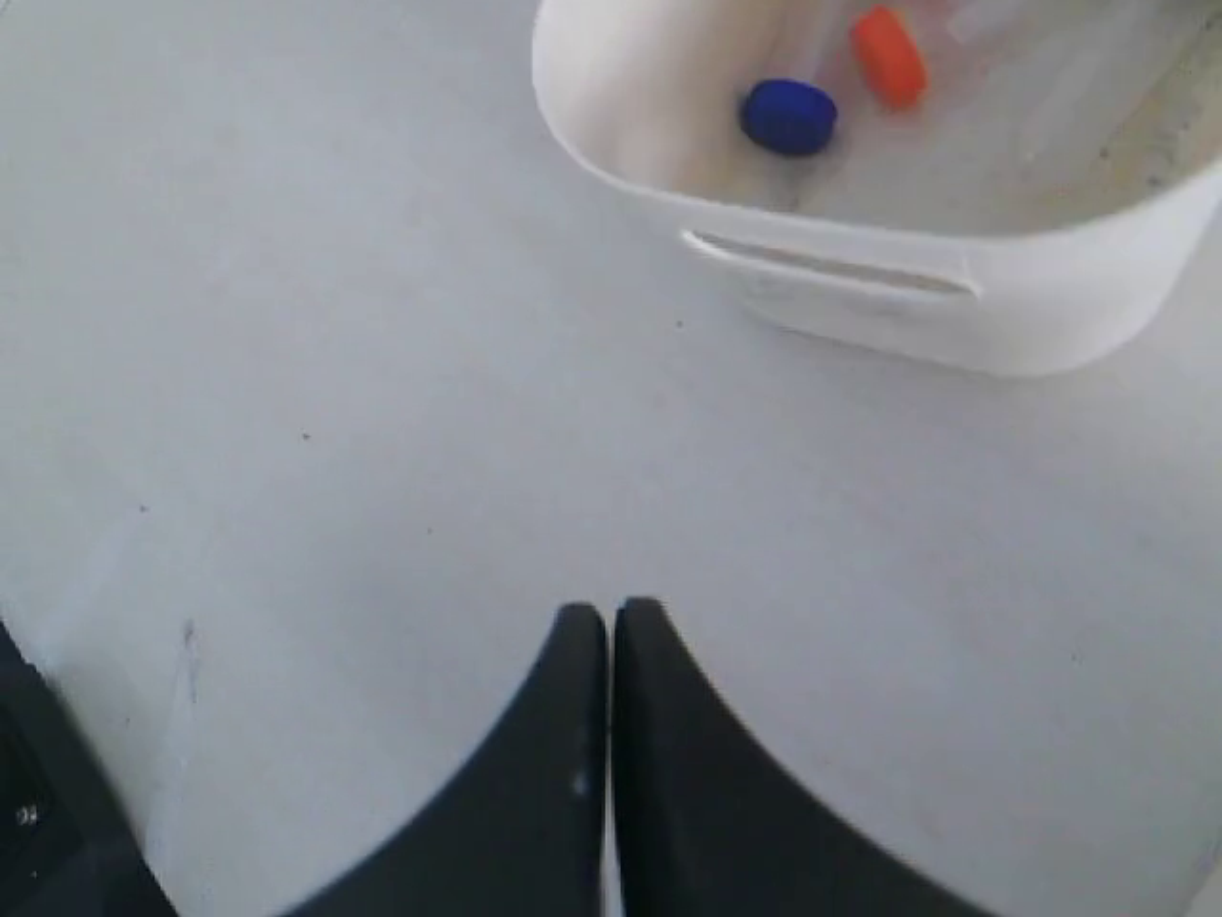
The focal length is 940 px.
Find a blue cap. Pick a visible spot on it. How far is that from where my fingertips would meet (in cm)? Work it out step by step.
Where the fingertips would meet: at (604, 670), depth ≈ 12.0 cm
Blue cap: at (787, 115), depth ≈ 34.4 cm
Ahead = object depth − fingertip depth = 34.4 − 12.0 = 22.4 cm
Right of the fingertips ≈ 6.6 cm
Down from the fingertips ≈ -14.3 cm
Total distance = √(ahead² + right² + down²) = √(22.4² + 6.6² + (-14.3)²) = 27.4 cm
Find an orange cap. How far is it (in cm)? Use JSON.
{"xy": [886, 54], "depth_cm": 34.8}
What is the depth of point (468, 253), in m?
0.43
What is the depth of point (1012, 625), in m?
0.30
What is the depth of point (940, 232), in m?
0.34
